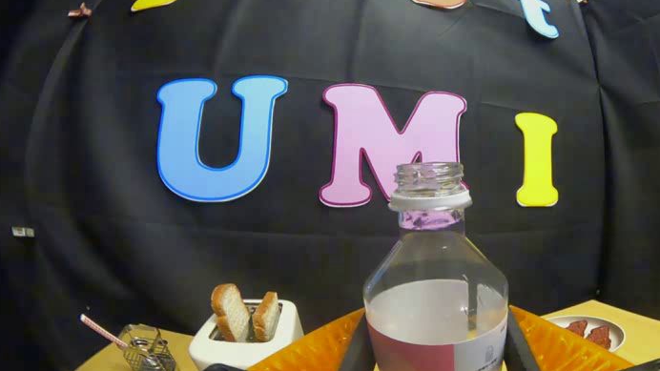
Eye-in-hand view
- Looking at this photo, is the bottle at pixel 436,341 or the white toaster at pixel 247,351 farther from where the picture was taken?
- the white toaster
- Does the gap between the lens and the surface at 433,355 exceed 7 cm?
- yes
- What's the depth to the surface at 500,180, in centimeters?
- approximately 69.1 cm
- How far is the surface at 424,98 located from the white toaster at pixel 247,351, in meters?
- approximately 0.669 m
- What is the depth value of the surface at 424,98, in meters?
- approximately 0.685 m
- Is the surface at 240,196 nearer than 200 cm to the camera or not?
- yes
